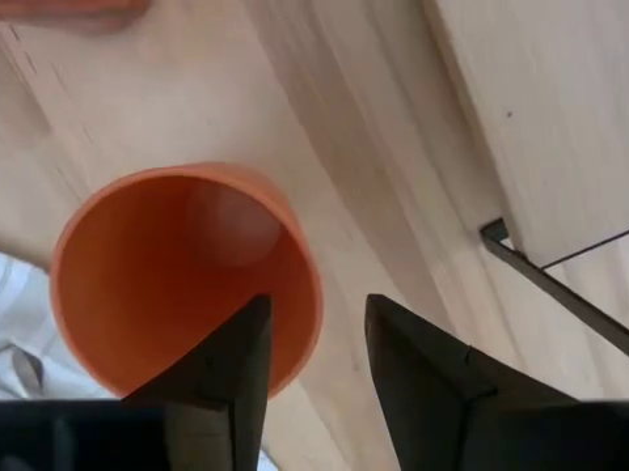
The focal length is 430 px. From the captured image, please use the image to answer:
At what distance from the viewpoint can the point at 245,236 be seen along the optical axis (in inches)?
8.62

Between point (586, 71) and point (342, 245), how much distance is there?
0.124 m

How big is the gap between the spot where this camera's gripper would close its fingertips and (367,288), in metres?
0.126

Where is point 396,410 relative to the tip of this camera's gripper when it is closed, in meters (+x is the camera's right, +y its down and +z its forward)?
(0.014, 0.017, -0.019)

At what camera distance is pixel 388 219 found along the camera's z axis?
8.77 inches

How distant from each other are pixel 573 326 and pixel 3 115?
318 mm

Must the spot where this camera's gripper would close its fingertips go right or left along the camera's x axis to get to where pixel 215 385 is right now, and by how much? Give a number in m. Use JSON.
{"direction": "left", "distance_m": 0.017}

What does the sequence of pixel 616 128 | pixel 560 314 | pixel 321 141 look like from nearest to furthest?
pixel 616 128 < pixel 321 141 < pixel 560 314

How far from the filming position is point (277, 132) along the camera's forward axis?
0.683 feet

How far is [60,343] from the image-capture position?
0.221 meters

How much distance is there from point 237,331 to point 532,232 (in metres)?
0.142

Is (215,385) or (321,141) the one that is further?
(321,141)

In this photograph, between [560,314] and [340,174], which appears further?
[560,314]

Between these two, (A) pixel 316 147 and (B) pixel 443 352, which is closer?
(B) pixel 443 352

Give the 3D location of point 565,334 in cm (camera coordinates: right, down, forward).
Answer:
(13.9, 5.5, 24.6)

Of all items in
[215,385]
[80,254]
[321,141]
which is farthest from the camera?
[321,141]

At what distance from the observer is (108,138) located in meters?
0.205

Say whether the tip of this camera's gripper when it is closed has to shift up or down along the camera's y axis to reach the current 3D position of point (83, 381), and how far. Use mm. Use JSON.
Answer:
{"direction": "down", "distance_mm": 61}

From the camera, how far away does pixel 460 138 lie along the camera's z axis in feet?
0.699

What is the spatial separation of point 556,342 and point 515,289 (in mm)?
42

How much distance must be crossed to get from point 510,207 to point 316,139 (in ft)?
0.301

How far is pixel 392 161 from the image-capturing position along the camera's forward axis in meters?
0.215

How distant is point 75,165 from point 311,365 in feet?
0.544

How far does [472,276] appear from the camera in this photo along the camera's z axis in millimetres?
234

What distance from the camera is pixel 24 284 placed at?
21.1 centimetres

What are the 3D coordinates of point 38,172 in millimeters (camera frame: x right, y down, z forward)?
(-140, -32, 207)

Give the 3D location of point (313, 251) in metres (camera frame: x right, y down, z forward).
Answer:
(-0.001, 0.009, 0.226)
